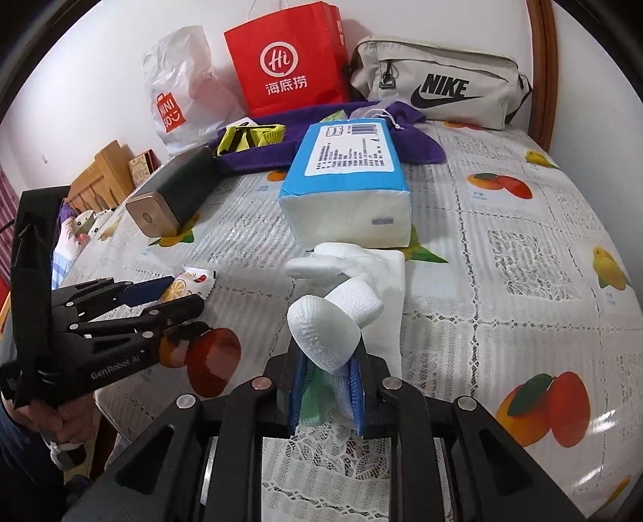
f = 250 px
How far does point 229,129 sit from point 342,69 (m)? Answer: It comes to 0.275 meters.
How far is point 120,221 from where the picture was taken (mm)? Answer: 345 millimeters from the camera.
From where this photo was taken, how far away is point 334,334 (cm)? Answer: It's 8.7 centimeters away.
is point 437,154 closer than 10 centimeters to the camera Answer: no
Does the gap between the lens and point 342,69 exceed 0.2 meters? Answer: yes
